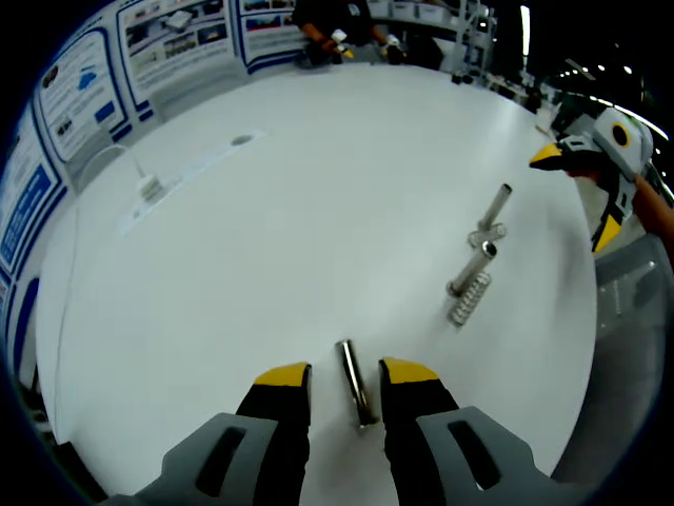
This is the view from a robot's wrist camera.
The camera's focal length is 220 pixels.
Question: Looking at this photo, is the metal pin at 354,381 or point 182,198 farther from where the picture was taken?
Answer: point 182,198

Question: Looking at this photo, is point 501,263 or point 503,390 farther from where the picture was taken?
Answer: point 501,263

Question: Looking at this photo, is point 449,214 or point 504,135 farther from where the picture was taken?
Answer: point 504,135

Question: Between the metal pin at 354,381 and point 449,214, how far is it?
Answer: 18.2 centimeters

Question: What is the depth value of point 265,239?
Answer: 19.2 centimeters

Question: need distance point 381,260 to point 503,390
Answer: 15.0 centimeters

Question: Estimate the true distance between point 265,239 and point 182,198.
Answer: 15.9 centimeters

